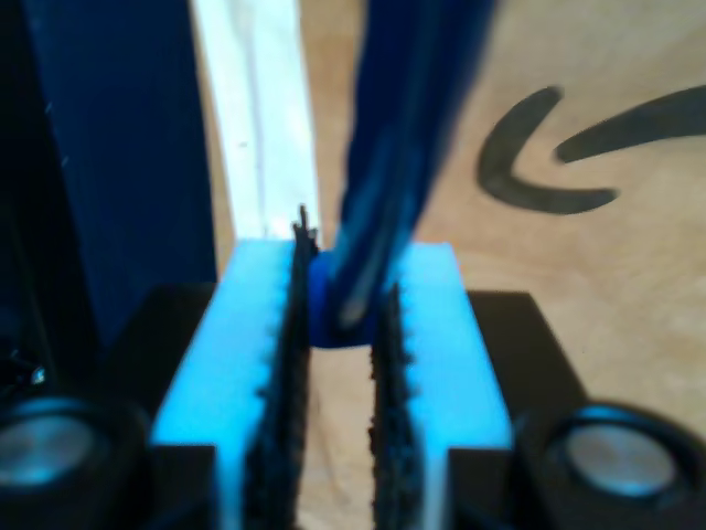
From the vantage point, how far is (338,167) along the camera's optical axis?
0.921 ft

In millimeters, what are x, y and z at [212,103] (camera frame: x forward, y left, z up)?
(287, 63, 68)

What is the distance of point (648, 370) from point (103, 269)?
303 millimetres

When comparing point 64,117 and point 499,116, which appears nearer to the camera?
point 499,116

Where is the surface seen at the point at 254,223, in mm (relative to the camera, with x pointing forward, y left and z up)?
(310, 49, 18)

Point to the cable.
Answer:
(380, 221)

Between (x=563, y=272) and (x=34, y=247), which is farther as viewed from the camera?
(x=34, y=247)

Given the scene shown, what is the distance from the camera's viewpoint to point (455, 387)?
74mm

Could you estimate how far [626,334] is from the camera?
0.913 feet

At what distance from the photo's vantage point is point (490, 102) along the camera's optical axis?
248mm

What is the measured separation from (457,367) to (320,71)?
0.672ft

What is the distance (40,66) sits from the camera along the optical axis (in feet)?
1.130

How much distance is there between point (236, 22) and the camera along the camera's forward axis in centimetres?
26.2

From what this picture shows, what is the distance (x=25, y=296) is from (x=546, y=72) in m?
0.325

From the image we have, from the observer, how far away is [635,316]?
27.2 centimetres

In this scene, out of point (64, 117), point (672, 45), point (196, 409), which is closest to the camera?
point (196, 409)

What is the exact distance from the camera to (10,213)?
0.380m

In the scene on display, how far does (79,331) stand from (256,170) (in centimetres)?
20.9
